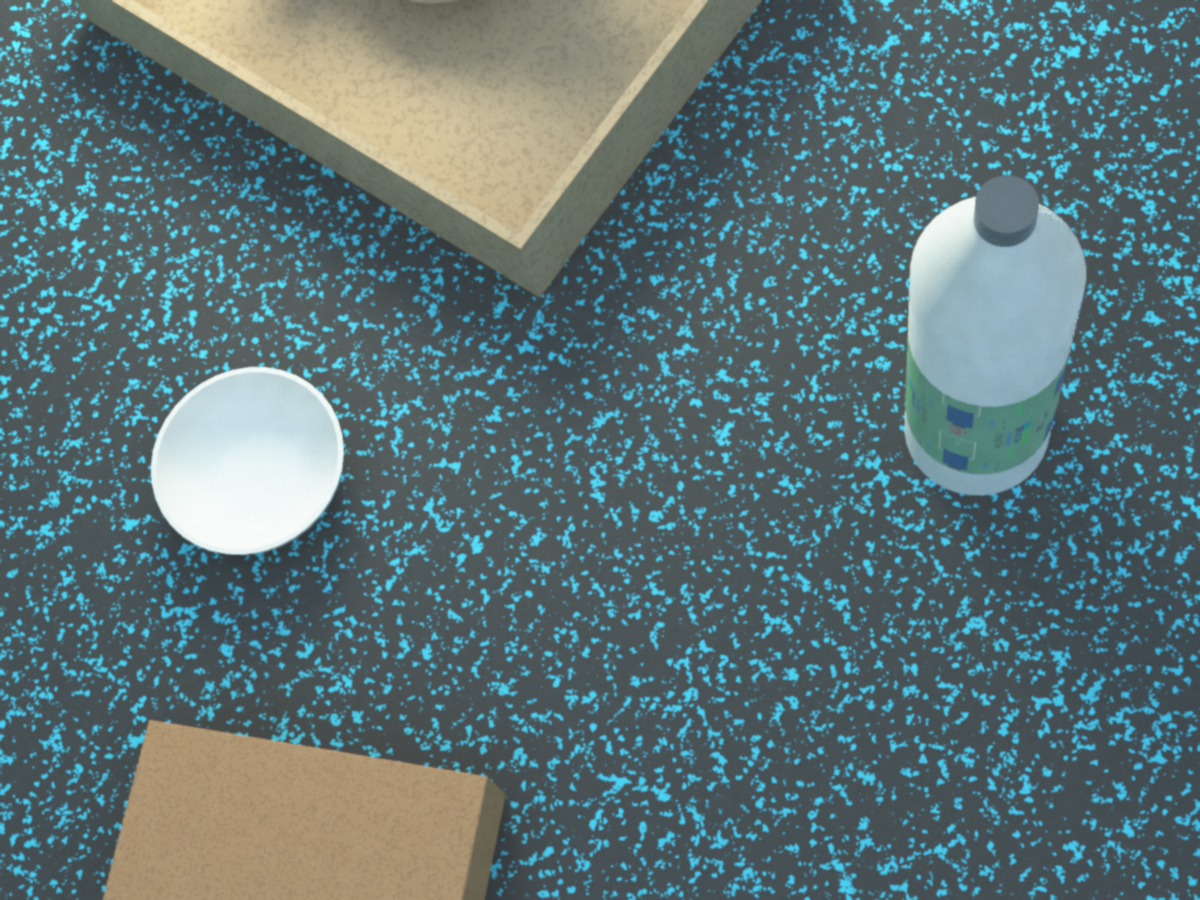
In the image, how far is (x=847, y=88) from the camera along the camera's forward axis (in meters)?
1.33

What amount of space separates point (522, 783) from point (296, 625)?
177 mm

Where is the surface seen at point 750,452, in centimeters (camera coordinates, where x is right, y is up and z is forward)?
(9.4, -0.2, 125.5)

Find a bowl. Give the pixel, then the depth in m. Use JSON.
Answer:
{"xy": [247, 461], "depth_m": 1.293}

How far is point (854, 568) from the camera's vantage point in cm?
122.2

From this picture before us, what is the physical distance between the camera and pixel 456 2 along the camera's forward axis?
138.8cm

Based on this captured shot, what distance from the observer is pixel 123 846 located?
116.1 centimetres

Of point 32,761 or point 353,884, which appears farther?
point 32,761

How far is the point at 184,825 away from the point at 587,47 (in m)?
0.58

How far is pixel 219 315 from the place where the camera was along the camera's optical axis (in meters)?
1.33

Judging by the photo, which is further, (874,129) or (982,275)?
(874,129)

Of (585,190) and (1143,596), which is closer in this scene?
(1143,596)

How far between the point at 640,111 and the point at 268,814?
49.4cm

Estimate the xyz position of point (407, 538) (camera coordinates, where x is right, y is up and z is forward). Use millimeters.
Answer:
(-121, -56, 1266)

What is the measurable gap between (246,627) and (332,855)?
0.592 ft

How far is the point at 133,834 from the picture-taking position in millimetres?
1163

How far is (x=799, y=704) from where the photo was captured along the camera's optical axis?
47.20 inches

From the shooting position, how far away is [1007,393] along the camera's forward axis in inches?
41.92
